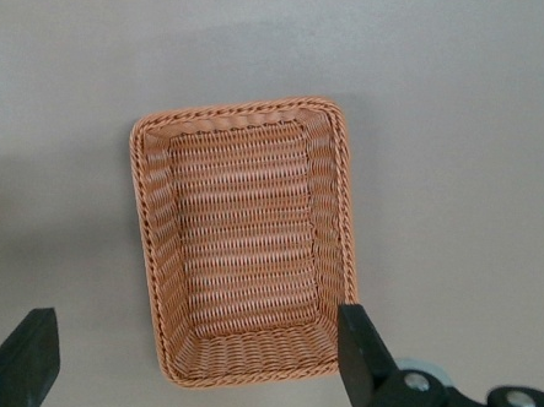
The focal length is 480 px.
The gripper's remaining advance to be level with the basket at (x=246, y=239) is 43.0 cm.
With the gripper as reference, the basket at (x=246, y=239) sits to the right.
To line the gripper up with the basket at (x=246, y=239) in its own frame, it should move 3.5 cm right and 11.5 cm down.
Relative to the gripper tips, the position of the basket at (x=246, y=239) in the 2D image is higher.
